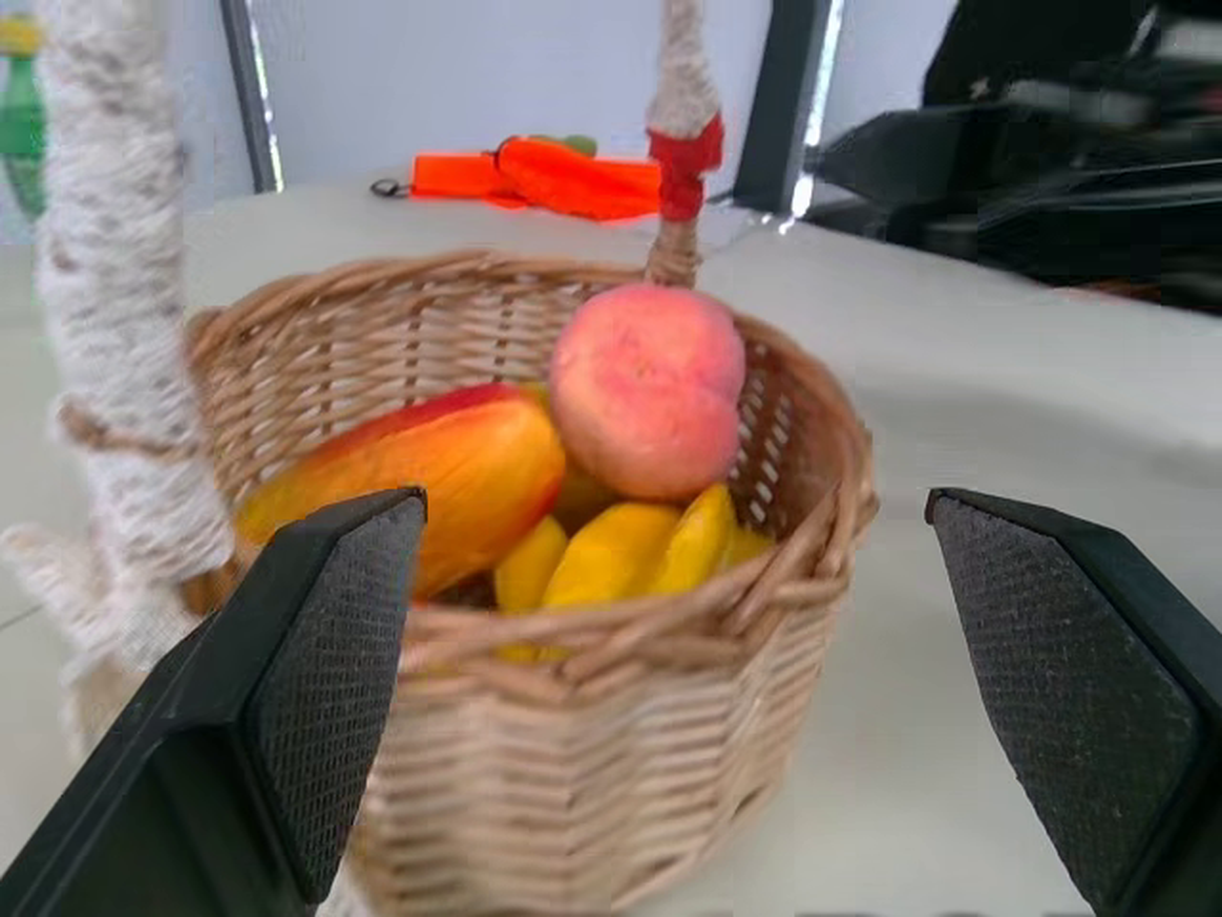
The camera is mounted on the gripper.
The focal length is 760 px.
Is the peach @ 646,362's width under 2.3 cm? Answer: No.
